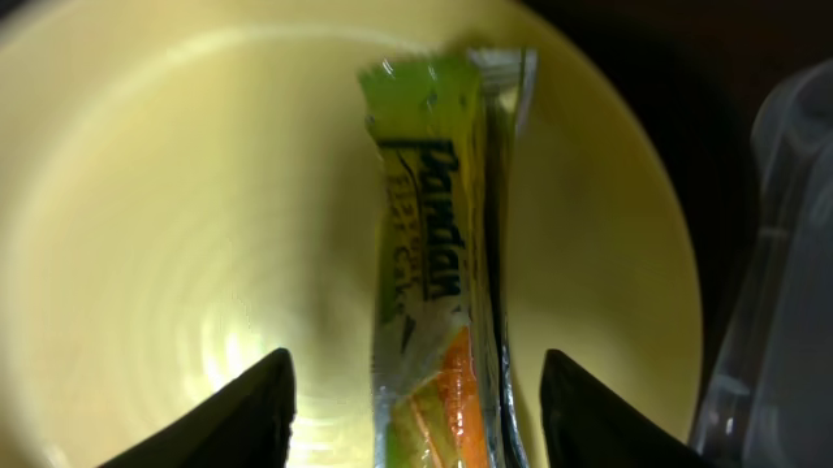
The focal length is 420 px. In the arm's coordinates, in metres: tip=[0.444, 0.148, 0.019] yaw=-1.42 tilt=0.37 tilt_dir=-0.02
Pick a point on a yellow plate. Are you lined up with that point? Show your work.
Yellow plate: pixel (191, 194)
Going straight down, the gripper lands at: (406, 350)
Offset right in the image ≈ -0.057 m
Offset up in the image ≈ 0.043 m
Image right, in the arm's axes = (cos(yaw), sin(yaw)) = (cos(-1.42), sin(-1.42)) = (0.150, -0.989)
Image up, in the arm's axes = (-sin(yaw), cos(yaw)) = (0.989, 0.150)
Move = offset right * image right + offset up * image up = -0.057 * (0.150, -0.989) + 0.043 * (0.989, 0.150) = (0.034, 0.063) m
Target = tip + move = (0.444, 0.148) + (0.034, 0.063) = (0.478, 0.211) m
Distance to move = sqrt(0.034^2 + 0.063^2) = 0.072 m
Lined up (within 0.02 m)? 0.072 >= 0.02, so no
